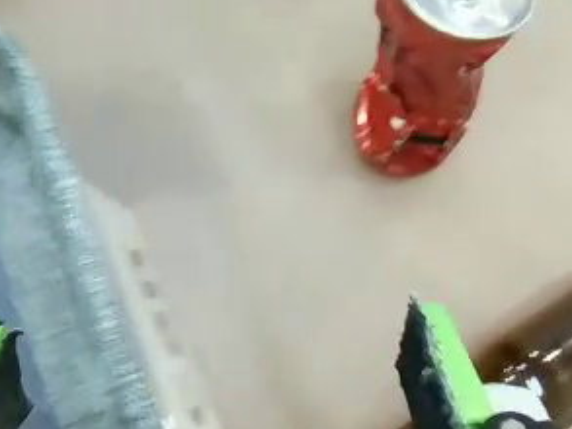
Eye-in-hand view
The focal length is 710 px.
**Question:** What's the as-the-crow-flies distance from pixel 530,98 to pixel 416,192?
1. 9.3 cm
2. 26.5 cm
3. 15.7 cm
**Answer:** 1

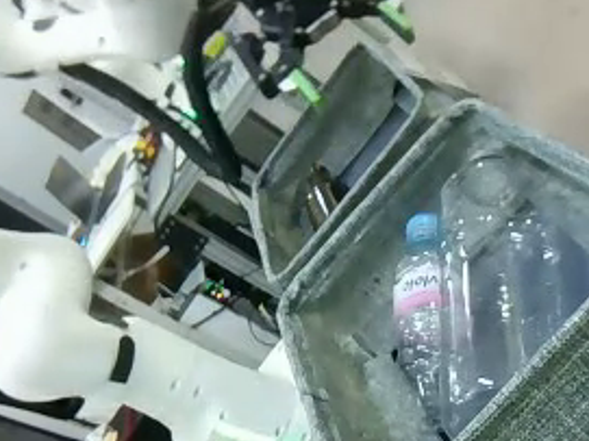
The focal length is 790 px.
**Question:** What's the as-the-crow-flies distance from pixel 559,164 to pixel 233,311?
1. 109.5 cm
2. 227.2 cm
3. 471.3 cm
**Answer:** 2

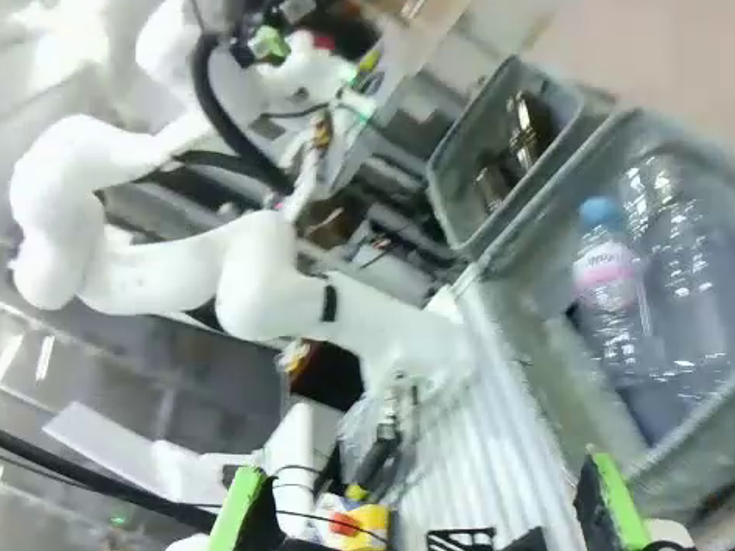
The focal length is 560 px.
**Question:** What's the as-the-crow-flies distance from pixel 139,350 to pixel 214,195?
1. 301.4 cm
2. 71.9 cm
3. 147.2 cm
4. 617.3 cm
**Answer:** 3

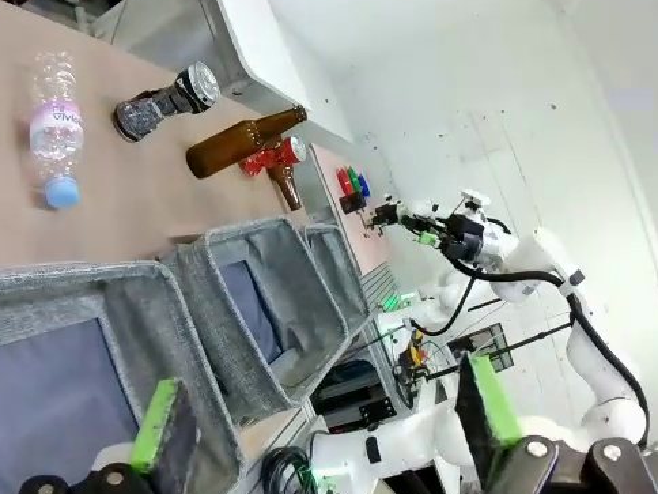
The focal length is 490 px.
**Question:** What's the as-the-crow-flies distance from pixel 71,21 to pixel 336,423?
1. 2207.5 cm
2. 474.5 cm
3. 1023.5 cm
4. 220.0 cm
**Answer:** 4

